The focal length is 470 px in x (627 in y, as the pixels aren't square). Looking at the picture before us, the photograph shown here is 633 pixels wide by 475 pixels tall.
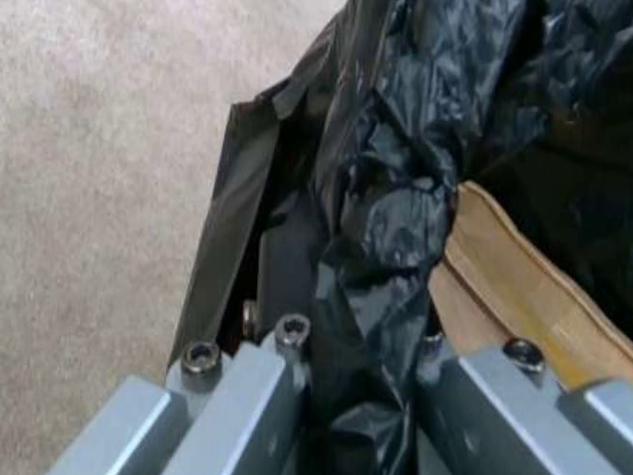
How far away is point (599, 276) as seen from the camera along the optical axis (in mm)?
208

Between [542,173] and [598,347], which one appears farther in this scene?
[542,173]

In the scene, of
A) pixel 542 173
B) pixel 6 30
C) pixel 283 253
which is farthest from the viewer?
pixel 6 30

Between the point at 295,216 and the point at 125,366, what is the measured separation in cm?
37.4

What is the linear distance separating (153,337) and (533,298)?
373 millimetres

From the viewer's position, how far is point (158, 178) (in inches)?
21.69

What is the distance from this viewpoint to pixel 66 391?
397mm

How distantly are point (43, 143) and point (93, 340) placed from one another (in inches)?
7.17

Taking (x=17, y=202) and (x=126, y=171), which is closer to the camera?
(x=17, y=202)

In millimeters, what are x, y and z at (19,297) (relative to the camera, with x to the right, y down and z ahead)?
(-271, 41, 407)

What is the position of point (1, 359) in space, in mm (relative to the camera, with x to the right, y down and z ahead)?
(-268, 78, 379)

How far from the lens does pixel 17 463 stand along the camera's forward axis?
35.8 cm

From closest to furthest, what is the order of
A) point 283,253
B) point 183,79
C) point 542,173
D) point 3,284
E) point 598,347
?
point 283,253
point 598,347
point 542,173
point 3,284
point 183,79

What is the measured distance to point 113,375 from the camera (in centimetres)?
42.6

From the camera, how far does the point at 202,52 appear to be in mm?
702

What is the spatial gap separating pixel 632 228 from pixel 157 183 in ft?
1.555

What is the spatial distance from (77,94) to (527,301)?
1.734ft

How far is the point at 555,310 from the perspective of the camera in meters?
0.193

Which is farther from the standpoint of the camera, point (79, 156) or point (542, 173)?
point (79, 156)

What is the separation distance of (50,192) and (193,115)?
217 mm

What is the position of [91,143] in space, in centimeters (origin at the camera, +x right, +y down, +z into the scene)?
(-26.0, -8.1, 51.8)

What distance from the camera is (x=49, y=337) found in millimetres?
408

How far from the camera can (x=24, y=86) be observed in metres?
0.502
